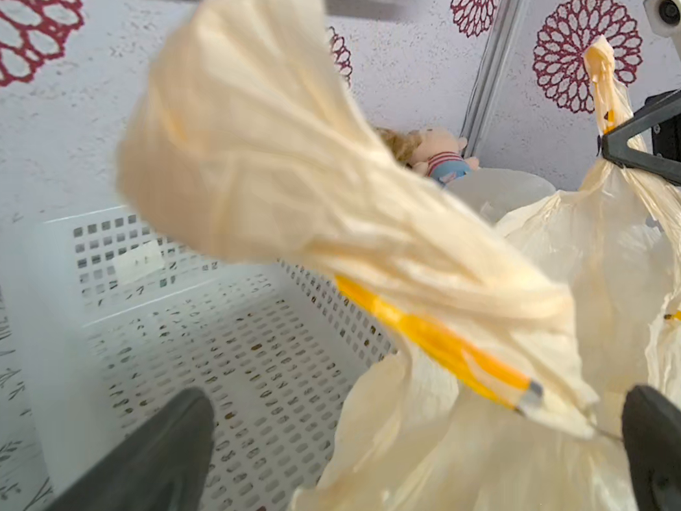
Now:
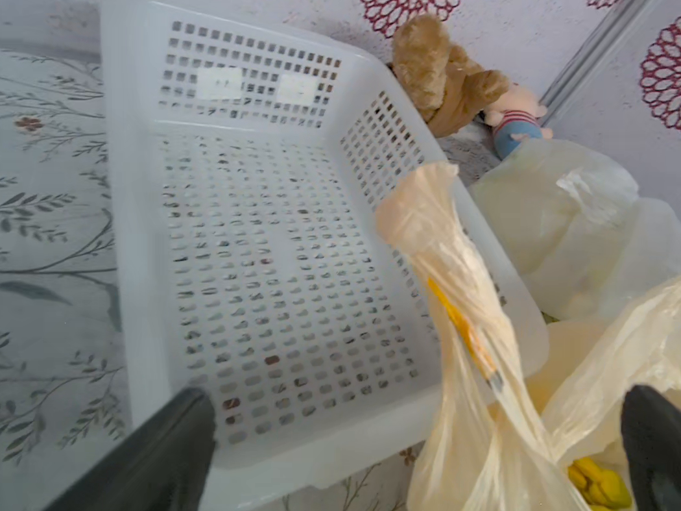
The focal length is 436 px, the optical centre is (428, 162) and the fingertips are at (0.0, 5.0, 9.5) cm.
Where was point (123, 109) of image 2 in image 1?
[39, 332]
